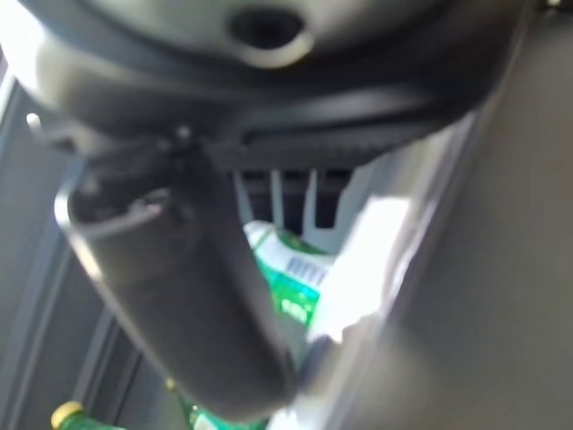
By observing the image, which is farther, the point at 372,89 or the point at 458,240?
the point at 458,240

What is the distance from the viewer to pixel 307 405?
0.085m

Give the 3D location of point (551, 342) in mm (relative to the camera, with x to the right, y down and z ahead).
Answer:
(89, 39, 87)

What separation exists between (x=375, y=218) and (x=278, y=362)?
5.3cm

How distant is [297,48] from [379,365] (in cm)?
9.7

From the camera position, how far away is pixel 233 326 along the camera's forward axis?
0.063 metres

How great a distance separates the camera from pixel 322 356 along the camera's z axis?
8.6 centimetres

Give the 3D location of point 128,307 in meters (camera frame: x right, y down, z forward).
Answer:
(-0.033, 0.017, 0.057)

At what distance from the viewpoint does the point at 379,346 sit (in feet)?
0.263

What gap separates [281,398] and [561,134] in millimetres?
129

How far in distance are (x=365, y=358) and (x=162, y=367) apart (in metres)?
0.057

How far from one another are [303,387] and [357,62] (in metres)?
0.091

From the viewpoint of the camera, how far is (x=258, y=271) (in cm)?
6.8

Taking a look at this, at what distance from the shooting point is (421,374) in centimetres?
9.0

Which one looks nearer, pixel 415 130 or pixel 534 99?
pixel 415 130

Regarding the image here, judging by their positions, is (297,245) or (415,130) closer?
(415,130)

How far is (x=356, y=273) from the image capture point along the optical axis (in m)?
0.087

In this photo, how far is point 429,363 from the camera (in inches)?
3.50

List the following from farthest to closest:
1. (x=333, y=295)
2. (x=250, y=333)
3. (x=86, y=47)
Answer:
(x=333, y=295)
(x=250, y=333)
(x=86, y=47)

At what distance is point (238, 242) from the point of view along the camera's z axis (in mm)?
60

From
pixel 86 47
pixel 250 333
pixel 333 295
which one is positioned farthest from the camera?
pixel 333 295

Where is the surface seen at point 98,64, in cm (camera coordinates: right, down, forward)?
(-2.9, -2.5, 4.1)
